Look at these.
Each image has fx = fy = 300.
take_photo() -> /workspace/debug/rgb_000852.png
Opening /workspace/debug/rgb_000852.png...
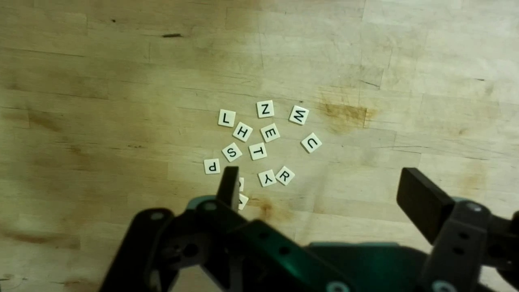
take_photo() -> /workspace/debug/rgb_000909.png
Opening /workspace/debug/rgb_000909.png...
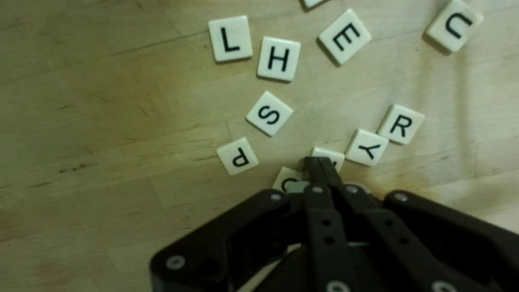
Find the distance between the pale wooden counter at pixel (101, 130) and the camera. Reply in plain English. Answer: Roughly 166 millimeters.
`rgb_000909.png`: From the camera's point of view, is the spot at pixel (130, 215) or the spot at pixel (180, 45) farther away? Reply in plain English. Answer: The spot at pixel (130, 215).
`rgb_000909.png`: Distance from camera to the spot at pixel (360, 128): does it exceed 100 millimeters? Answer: Yes
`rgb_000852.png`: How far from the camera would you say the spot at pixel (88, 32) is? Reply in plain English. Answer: 340 millimeters or so.
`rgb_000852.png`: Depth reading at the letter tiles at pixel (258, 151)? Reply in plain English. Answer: Depth: 364 millimeters.
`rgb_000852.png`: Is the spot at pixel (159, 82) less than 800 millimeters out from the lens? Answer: Yes
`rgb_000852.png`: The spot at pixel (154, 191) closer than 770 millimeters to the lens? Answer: Yes
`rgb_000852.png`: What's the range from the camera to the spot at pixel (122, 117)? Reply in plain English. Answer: 363 millimeters, roughly.
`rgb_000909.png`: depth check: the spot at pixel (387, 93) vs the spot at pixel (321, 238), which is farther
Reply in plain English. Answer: The spot at pixel (387, 93), I'd say.
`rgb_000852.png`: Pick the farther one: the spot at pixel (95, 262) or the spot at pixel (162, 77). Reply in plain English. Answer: That's the spot at pixel (95, 262).
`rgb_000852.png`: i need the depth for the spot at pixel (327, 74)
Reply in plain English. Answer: The spot at pixel (327, 74) sits about 342 millimeters away.
